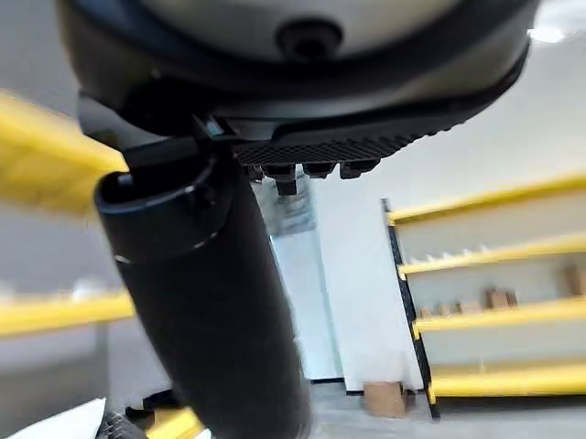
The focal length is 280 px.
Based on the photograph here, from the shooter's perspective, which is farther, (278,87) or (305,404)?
(305,404)

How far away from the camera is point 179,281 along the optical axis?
62 millimetres

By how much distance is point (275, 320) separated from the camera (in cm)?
7.7

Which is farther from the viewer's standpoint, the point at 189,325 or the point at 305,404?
the point at 305,404

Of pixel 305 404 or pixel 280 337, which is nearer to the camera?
pixel 280 337

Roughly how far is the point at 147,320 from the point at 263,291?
0.094 ft

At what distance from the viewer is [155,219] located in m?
0.056

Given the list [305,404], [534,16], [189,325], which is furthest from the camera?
[305,404]

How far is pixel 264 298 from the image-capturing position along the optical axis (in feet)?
0.238

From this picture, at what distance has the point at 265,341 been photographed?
7.6 cm

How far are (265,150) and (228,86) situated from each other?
0.071ft

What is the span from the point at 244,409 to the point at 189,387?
0.060 feet

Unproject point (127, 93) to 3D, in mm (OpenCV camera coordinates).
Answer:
(-30, -25, 50)

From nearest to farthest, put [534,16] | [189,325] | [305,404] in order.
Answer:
[534,16], [189,325], [305,404]

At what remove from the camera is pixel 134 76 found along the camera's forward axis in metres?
0.047

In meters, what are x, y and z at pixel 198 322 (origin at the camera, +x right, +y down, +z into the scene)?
(-0.023, 0.023, 0.067)

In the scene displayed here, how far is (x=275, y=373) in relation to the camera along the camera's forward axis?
0.266 ft

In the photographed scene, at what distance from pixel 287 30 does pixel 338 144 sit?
29 mm

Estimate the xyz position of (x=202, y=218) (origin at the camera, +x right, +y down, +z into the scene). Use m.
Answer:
(-0.019, -0.002, 0.058)

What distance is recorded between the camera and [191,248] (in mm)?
59

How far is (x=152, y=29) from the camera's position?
4.2cm

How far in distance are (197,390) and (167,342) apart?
1.9 cm
